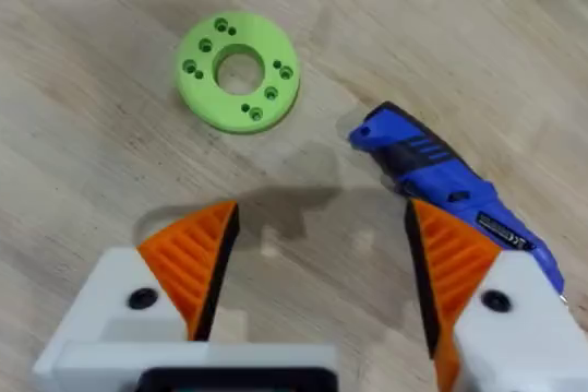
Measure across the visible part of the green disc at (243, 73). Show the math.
Actual span ≈ 8.7 cm
Endpoints: (177, 73), (299, 73)
Span in the image = 299 - 177 = 122 px
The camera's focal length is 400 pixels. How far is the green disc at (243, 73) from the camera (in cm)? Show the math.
Depth = focal length * actual span / span in the image = 400 * 8.7 / 122 = 28.5 cm
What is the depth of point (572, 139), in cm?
34.7
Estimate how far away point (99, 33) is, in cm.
29.6
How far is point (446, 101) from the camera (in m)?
0.332
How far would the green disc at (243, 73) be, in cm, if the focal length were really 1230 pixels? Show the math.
Depth = focal length * actual span / span in the image = 1230 * 8.7 / 122 = 87.7 cm
